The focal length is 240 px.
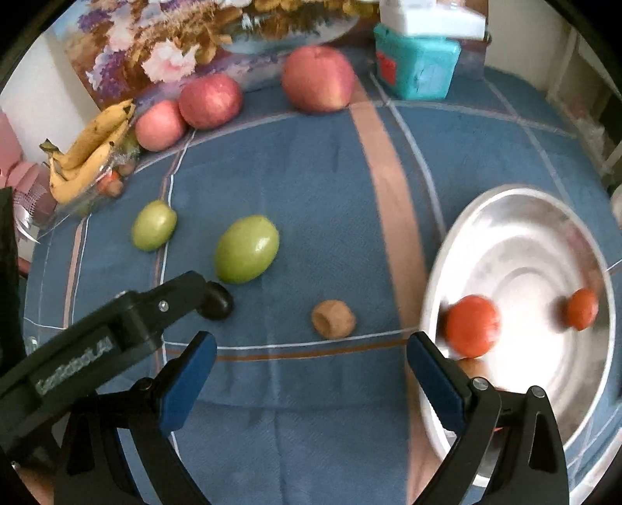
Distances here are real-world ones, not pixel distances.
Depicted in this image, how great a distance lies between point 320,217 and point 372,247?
0.147ft

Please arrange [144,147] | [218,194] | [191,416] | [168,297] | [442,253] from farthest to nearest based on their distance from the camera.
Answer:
1. [144,147]
2. [218,194]
3. [191,416]
4. [442,253]
5. [168,297]

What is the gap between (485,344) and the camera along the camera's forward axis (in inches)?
4.36

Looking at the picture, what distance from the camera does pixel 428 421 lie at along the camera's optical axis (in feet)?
0.332

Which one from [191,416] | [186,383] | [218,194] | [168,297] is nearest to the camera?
[186,383]

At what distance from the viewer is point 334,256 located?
167mm

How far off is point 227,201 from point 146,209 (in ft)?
0.260

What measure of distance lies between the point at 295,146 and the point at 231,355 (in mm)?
186

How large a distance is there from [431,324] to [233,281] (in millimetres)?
129

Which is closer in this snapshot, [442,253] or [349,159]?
[442,253]

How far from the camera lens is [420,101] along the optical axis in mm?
202

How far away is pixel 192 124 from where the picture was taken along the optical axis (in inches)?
8.86

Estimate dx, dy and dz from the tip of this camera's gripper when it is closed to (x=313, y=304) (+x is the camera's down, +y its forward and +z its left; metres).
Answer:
(-0.011, 0.033, -0.001)

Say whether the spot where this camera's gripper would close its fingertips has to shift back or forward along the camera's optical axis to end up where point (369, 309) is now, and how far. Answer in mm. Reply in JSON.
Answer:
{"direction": "forward", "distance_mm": 25}

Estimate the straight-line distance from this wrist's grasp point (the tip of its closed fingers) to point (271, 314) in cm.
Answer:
4.6

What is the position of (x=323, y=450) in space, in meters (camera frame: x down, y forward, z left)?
(0.129, 0.131, -0.009)

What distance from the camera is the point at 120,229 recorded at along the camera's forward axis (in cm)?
22.1

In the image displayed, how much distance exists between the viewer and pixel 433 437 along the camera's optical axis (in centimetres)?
9.7

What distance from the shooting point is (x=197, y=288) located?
11.9 cm

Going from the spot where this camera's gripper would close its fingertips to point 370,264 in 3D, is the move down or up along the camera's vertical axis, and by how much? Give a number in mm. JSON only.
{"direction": "up", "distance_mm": 38}

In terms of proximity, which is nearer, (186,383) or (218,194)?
(186,383)

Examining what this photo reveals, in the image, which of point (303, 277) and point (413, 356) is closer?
point (413, 356)

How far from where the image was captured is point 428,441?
0.395 ft

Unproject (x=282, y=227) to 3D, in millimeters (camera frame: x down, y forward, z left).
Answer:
(-30, 180, 21)

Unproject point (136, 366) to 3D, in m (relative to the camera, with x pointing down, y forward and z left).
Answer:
(0.095, 0.170, 0.166)

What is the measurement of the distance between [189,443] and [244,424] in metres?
0.065

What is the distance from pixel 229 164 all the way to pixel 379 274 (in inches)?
6.71
